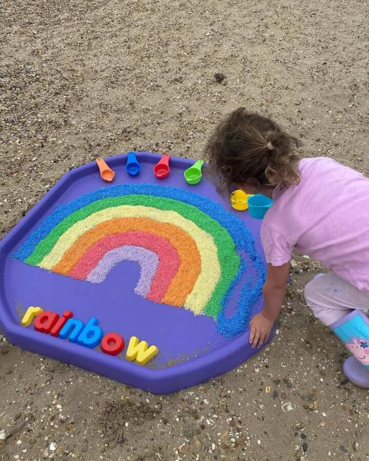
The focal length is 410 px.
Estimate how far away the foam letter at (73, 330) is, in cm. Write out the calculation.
Opposite edges: (77, 319), (66, 339)
True size ≈ 10.1 cm
Size in the image = √((77 − 66)² + (339 − 319)²) = 23 px
Depth = focal length × true size ÷ size in the image = 410 × 10.1 ÷ 23 = 180.0 cm
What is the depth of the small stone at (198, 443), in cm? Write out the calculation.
Opposite edges: (194, 435), (199, 449)
True size ≈ 5.7 cm
Size in the image = √((199 − 194)² + (449 − 435)²) = 15 px
Depth = focal length × true size ÷ size in the image = 410 × 5.7 ÷ 15 = 155.8 cm
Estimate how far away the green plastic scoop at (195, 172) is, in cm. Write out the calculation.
Opposite edges: (196, 160), (196, 184)
True size ≈ 14.7 cm
Size in the image = 184 − 160 = 24 px
Depth = focal length × true size ÷ size in the image = 410 × 14.7 ÷ 24 = 251.1 cm
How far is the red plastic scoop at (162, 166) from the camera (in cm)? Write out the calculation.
Opposite edges: (163, 155), (163, 179)
True size ≈ 15.3 cm
Size in the image = 179 − 155 = 24 px
Depth = focal length × true size ÷ size in the image = 410 × 15.3 ÷ 24 = 261.4 cm
